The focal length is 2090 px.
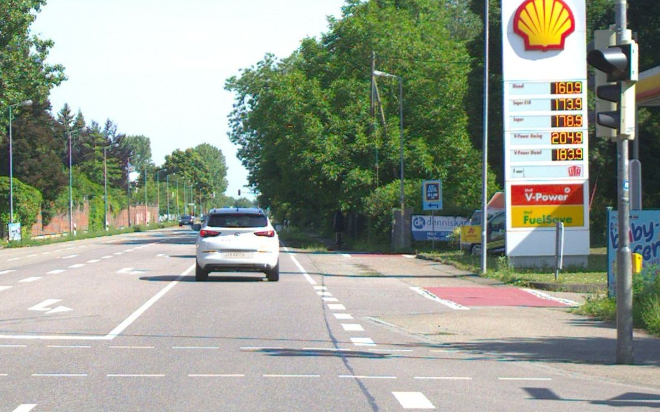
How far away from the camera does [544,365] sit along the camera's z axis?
21.2 meters

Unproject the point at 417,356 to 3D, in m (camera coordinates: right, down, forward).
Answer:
(0.92, 1.58, 22.01)

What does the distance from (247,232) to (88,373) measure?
25146 millimetres

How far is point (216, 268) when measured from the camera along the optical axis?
45.1 meters

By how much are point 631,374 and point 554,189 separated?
103 feet

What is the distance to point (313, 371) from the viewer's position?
1981 centimetres

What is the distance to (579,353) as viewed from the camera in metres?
23.1

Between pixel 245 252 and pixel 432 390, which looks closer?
pixel 432 390

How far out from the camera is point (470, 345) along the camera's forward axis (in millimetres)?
24389

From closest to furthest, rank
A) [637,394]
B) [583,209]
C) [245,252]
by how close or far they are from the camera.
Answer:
[637,394]
[245,252]
[583,209]

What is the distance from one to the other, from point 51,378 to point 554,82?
33.8 metres

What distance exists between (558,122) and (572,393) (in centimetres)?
3377

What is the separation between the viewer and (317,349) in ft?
76.0

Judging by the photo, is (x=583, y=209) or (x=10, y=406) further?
(x=583, y=209)

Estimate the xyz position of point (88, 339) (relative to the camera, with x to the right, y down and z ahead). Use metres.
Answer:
(-2.84, 1.56, 24.47)

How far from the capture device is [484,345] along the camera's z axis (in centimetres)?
2417

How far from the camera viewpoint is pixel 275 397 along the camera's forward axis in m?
17.0

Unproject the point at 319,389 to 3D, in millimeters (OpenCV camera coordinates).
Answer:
(-85, 1555, 17880)

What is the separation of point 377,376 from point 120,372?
7.97 ft

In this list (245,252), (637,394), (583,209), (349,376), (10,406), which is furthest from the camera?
(583,209)

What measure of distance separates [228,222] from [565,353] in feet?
72.7

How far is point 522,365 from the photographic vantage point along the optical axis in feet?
69.9

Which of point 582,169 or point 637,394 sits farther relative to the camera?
point 582,169
